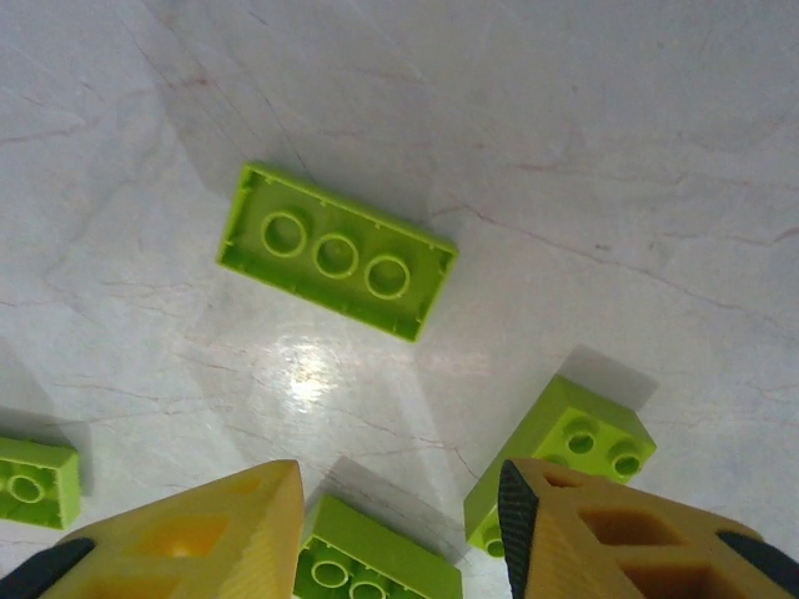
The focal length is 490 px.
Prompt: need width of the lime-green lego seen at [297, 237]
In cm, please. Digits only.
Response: 3.2

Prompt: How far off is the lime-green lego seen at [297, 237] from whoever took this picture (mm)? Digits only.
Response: 143

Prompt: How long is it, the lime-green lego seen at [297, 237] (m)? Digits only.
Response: 0.063

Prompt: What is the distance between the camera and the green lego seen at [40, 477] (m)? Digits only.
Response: 0.182

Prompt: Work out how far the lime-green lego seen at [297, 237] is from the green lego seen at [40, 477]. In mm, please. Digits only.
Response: 140

